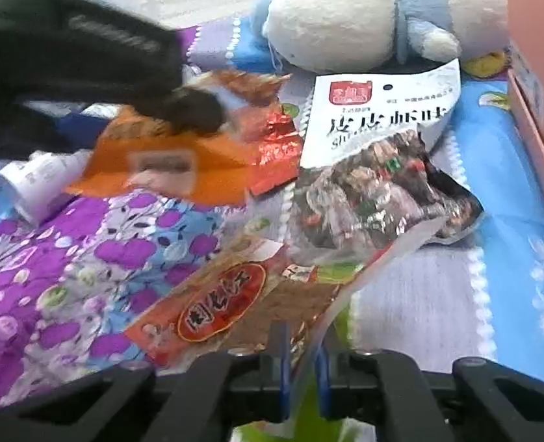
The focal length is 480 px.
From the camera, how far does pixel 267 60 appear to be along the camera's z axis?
1.530 ft

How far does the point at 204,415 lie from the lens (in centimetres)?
7.1

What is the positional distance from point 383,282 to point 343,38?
8.67 inches

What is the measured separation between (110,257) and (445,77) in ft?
0.87

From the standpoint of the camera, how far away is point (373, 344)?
0.20 meters

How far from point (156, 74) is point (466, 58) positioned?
0.29 metres

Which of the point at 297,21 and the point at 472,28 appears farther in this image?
the point at 297,21

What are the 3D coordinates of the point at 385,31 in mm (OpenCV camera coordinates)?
(88, -151, 356)

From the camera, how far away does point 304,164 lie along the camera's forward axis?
0.32 m

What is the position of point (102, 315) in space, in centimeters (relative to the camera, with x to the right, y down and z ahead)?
(-9.5, 5.3, 25.5)

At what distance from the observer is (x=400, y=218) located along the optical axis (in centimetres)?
24.8

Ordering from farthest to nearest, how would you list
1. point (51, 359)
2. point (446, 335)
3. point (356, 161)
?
point (356, 161)
point (51, 359)
point (446, 335)

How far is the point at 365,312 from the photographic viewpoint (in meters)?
0.21

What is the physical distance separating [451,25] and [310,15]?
0.366ft

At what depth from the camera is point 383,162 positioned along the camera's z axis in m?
0.28

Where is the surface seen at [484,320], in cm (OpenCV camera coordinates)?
(9.1, 4.3, 19.2)

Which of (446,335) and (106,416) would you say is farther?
(446,335)

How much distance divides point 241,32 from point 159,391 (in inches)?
18.39

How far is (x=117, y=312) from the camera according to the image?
0.26 m

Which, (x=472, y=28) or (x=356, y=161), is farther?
(x=472, y=28)

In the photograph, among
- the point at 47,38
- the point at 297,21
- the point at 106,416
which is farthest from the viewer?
the point at 297,21

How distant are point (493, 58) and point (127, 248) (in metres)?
0.32

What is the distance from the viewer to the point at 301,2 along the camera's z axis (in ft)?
1.20
